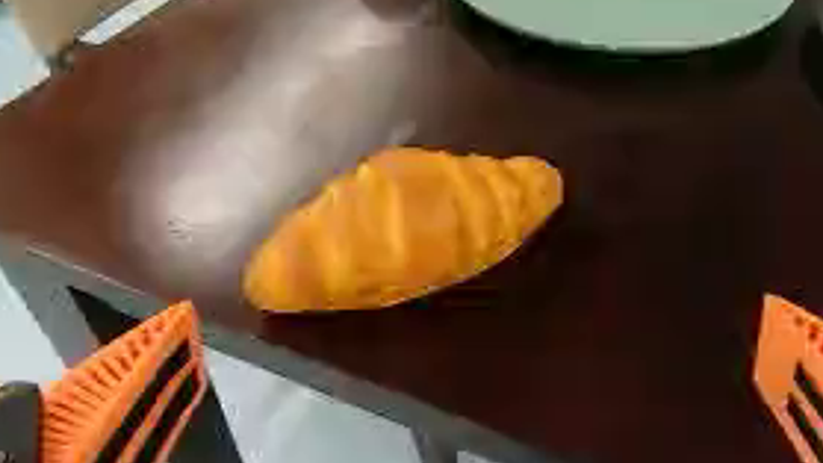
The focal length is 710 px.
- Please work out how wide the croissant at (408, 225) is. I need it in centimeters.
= 6
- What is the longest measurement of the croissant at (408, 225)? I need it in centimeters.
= 14
